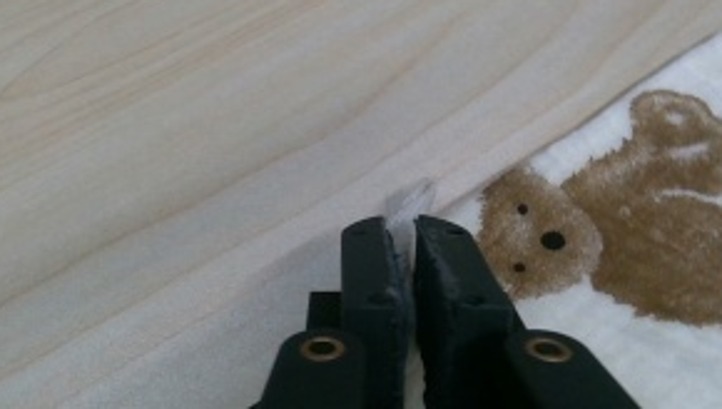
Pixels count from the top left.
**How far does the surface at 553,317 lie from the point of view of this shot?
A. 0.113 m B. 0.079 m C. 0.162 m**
A

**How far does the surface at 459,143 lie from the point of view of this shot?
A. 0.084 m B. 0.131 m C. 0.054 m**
B

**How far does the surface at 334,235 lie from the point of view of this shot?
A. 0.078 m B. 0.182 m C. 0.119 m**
C

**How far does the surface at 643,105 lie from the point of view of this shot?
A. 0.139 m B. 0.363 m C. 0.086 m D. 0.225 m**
A

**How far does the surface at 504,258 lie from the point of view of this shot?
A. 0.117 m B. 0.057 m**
A

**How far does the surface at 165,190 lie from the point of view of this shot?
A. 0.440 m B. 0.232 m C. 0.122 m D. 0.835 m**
C

